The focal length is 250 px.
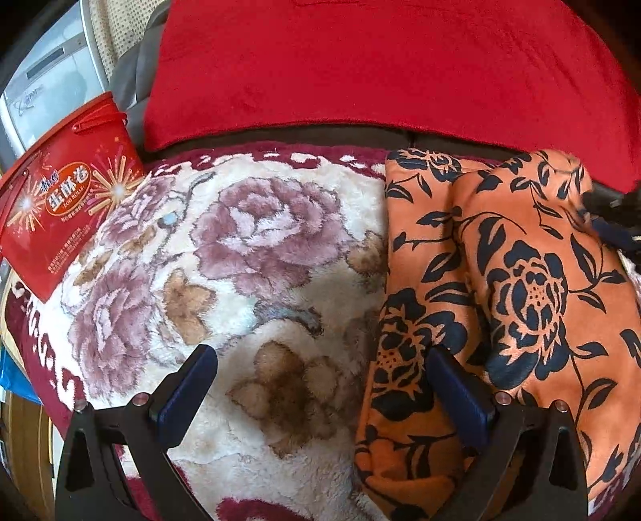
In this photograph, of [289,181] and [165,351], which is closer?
[165,351]

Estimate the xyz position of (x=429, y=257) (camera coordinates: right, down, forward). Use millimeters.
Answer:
(70, -10, 142)

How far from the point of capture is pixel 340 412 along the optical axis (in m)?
0.138

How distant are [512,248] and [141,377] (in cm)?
25.2

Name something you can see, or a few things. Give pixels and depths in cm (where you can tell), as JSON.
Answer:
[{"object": "red printed gift box", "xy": [60, 200]}, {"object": "plush floral blanket", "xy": [248, 249], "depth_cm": 20.5}, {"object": "red cushion", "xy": [361, 68], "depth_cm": 25.7}]

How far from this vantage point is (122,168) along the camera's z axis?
0.308 m

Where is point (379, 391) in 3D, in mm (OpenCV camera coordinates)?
(30, 58, 109)

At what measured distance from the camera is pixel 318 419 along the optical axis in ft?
0.443

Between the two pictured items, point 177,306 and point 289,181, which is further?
point 289,181

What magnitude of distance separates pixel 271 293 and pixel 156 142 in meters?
0.490

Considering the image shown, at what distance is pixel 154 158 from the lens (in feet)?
1.367

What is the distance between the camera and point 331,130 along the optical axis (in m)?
0.330

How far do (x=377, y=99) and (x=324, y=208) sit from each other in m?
0.207

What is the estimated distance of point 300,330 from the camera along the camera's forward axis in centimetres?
16.9

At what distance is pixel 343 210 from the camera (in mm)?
229

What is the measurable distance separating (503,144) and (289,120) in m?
0.335

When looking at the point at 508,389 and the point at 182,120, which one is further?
the point at 182,120

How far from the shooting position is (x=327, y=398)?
0.468 ft
